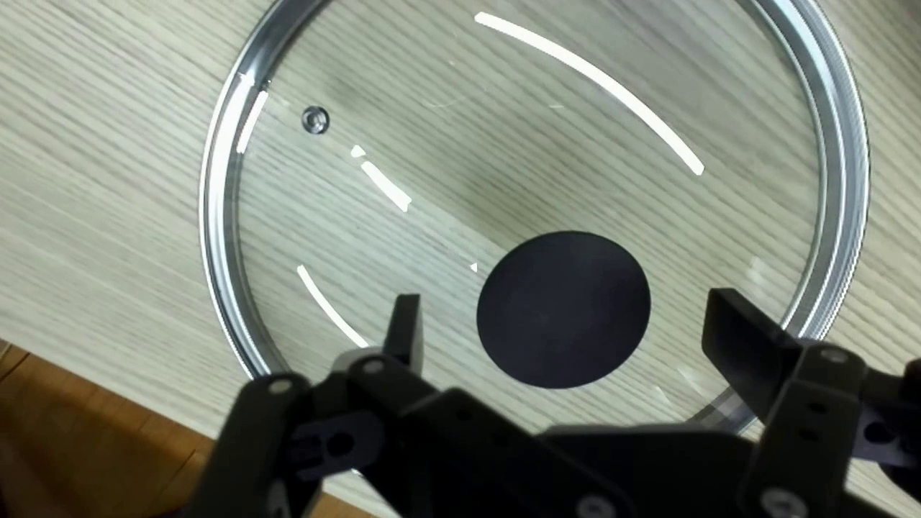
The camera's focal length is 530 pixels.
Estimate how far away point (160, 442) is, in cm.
118.8
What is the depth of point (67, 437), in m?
1.172
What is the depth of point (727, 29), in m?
0.214
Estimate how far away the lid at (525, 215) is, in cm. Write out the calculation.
Physical span ≈ 29.5 cm
Opposite edges: (202, 215), (865, 215)
Span in pixels = 865 - 202 = 663 px
Distance = focal length * physical span / span in pixels = 530 * 29.5 / 663 = 23.6 cm
